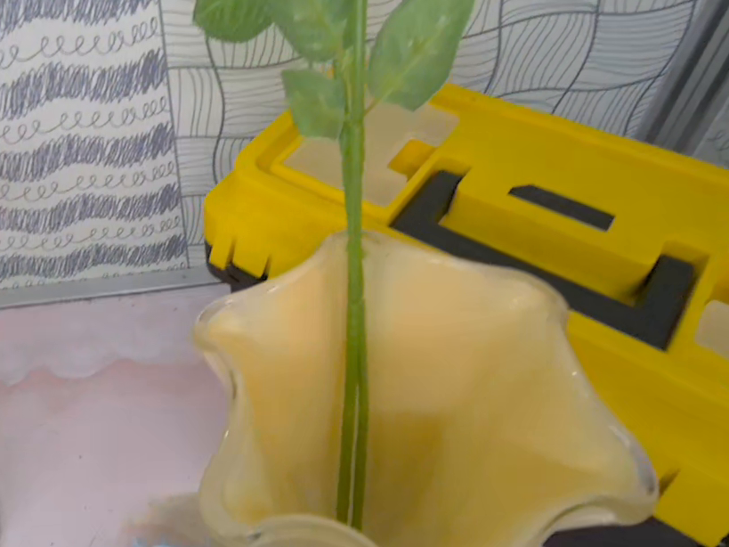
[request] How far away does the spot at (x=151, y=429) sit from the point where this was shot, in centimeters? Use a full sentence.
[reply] The estimated depth of the spot at (x=151, y=429) from the camera is 43.2 centimeters.
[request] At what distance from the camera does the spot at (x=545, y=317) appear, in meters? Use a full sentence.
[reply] Relative to the camera, the spot at (x=545, y=317) sits at a depth of 0.249 meters.
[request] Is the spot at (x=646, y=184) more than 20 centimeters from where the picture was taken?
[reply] yes
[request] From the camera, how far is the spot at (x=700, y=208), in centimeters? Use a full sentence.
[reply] The camera is separated from the spot at (x=700, y=208) by 37.5 centimeters.
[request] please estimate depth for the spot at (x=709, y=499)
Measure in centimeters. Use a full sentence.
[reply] From where the picture was taken, the spot at (x=709, y=499) is about 30.2 centimeters away.
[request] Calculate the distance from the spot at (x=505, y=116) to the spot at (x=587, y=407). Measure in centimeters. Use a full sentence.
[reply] The actual distance between the spot at (x=505, y=116) and the spot at (x=587, y=407) is close to 23.2 centimeters.
